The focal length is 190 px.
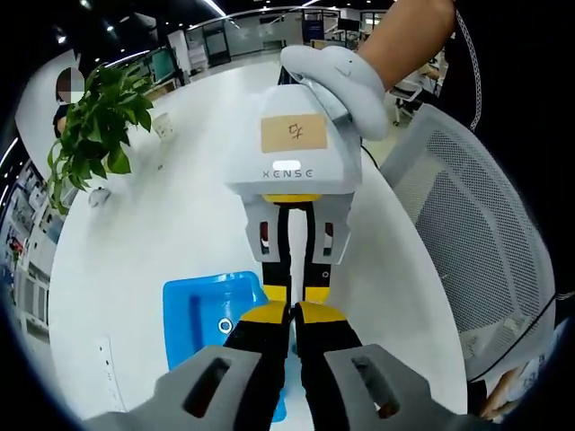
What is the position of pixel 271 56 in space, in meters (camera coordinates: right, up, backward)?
(-0.536, 4.437, -3.849)

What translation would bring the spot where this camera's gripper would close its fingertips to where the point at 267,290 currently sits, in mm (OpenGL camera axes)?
(-24, -6, -41)

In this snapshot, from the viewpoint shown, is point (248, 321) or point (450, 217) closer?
point (248, 321)

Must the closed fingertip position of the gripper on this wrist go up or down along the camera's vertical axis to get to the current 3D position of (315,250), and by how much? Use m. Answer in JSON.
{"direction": "up", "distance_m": 0.032}

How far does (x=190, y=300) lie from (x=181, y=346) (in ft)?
0.226

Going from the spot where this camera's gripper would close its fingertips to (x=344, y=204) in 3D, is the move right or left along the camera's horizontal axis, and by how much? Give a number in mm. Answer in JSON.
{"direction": "right", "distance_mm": 36}

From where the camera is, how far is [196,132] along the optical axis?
1.586 ft

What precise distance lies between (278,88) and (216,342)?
0.258 meters

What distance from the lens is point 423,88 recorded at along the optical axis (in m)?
1.335

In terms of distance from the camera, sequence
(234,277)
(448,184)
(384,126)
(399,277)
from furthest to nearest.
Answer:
(448,184) → (399,277) → (234,277) → (384,126)

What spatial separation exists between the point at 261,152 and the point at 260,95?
0.097 feet

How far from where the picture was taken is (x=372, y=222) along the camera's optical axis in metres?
0.268

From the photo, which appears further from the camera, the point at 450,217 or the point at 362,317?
the point at 450,217

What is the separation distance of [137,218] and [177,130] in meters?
0.369

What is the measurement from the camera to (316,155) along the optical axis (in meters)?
0.068

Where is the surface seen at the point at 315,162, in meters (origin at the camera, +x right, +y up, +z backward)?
(0.009, 0.020, -0.069)

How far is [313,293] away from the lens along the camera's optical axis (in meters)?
0.153

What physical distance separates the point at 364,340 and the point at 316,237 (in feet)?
0.497

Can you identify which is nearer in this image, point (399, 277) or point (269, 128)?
point (269, 128)

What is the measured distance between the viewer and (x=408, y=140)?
0.260 metres

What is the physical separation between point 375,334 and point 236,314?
0.569 ft

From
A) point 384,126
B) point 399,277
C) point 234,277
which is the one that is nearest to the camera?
point 384,126

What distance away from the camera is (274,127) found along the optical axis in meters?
0.069

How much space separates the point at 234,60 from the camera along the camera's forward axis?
4157mm

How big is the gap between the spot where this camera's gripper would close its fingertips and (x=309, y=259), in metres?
0.044

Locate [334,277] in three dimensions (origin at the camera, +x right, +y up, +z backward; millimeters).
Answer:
(55, -78, -228)

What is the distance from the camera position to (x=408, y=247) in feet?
0.781
